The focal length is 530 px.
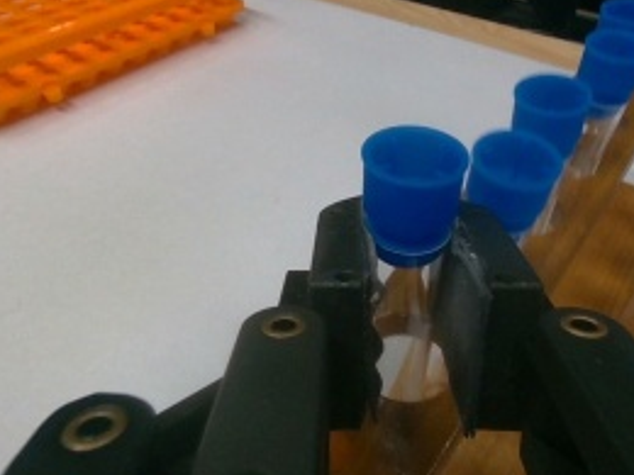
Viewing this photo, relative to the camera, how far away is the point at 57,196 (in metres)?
0.300

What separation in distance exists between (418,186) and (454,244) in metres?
0.015

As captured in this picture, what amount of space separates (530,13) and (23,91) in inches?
79.85

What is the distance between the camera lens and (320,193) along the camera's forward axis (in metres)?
0.289

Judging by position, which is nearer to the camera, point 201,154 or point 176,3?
point 201,154

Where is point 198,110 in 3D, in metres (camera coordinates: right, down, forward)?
(-0.079, -0.086, 0.360)

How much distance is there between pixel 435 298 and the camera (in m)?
0.091

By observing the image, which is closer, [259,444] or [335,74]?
[259,444]

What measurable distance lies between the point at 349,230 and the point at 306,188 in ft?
0.677

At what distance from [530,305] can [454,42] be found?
0.395 metres

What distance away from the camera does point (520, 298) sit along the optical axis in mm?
73

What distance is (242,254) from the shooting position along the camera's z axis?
25.9cm

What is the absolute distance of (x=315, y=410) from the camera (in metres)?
0.057

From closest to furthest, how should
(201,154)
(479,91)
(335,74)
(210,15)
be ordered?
(201,154)
(479,91)
(335,74)
(210,15)

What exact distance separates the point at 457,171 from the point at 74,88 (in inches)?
15.04

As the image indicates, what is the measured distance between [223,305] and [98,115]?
19.9cm

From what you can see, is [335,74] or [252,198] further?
[335,74]

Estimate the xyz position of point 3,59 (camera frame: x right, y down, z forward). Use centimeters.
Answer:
(-19.1, -10.9, 33.0)

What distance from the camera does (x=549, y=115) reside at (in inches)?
3.58

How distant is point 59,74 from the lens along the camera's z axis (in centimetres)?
36.5

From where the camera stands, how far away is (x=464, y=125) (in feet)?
1.086

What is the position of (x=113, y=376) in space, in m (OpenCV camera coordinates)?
(-0.080, 0.055, 0.215)

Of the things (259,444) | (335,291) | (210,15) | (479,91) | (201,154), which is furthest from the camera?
(210,15)
